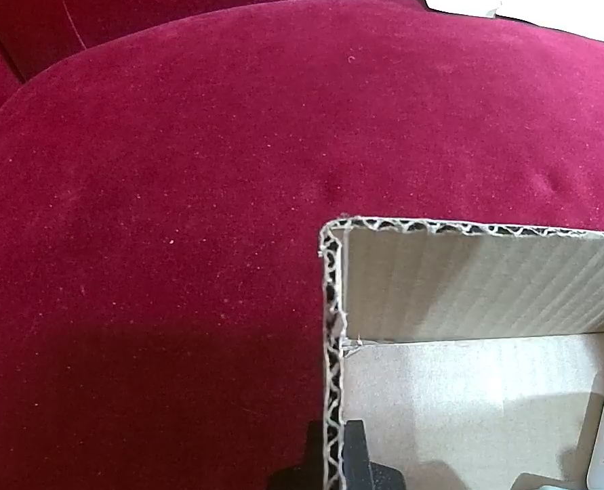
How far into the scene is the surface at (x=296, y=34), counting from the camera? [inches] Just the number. 10.2
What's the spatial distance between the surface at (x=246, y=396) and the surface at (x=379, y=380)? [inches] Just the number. 1.8
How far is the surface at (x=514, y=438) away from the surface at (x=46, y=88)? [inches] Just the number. 14.9
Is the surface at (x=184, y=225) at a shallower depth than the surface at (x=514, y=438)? Nope.
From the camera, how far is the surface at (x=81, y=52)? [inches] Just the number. 12.1
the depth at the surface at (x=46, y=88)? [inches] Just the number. 11.0
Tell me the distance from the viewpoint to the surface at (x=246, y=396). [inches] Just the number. 5.3
